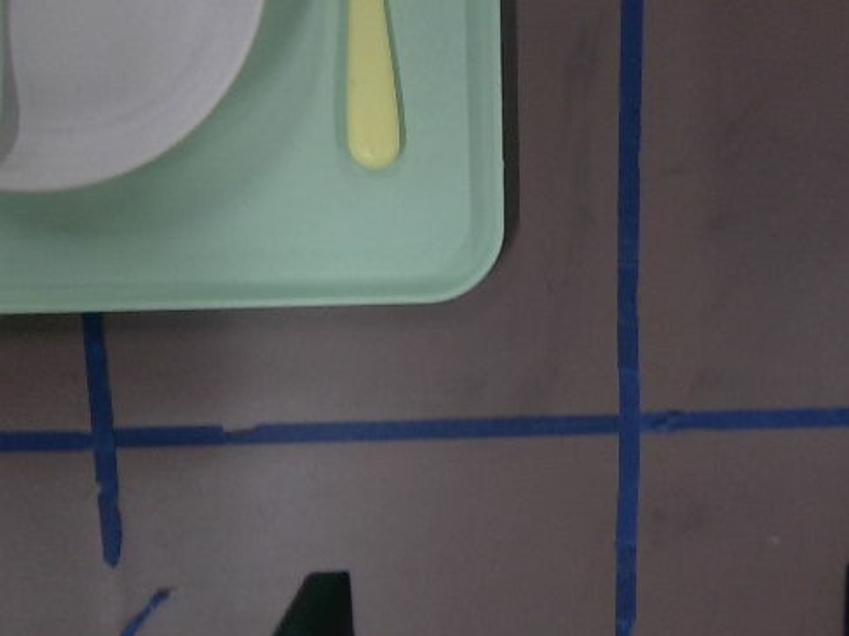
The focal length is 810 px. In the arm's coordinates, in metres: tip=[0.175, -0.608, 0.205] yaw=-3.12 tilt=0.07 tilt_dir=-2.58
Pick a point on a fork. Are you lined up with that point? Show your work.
Fork: at (368, 91)
Going straight down, the gripper lands at: (537, 387)
Offset right in the image ~ -0.070 m
Offset up in the image ~ 0.134 m
Image right, in the arm's axes = (cos(yaw), sin(yaw)) = (cos(-3.12), sin(-3.12)) = (-1.000, -0.022)
Image up, in the arm's axes = (-sin(yaw), cos(yaw)) = (0.022, -1.000)
Move = offset right * image right + offset up * image up = -0.070 * (-1.000, -0.022) + 0.134 * (0.022, -1.000) = (0.073, -0.132) m
Goal = tip + move = (0.175, -0.608) + (0.073, -0.132) = (0.248, -0.740) m
Distance to move = sqrt(0.073**2 + (-0.132)**2) = 0.151 m
Lined up (within 0.02 m)? 0.151 >= 0.02, so no
